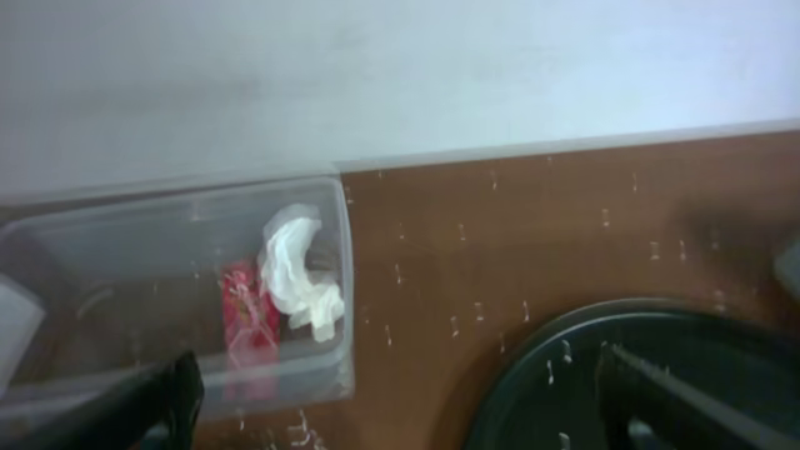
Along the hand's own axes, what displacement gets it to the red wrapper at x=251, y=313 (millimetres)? In the end effector's frame, the offset from the fingertips to the red wrapper at x=251, y=313 is 140 millimetres left, 169 millimetres down and 234 millimetres forward.
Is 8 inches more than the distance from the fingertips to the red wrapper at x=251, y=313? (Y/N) N
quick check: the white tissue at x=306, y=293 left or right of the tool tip I'd say left.
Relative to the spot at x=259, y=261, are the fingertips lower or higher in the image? In the image, the fingertips appear lower than the spot at x=259, y=261.
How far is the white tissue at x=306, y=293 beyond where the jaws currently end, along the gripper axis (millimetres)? Roughly 240 millimetres.
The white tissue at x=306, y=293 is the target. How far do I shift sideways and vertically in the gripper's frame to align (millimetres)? Move the gripper 87 millimetres left and 150 millimetres down.
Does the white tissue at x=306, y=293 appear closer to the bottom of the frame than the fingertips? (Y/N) N.
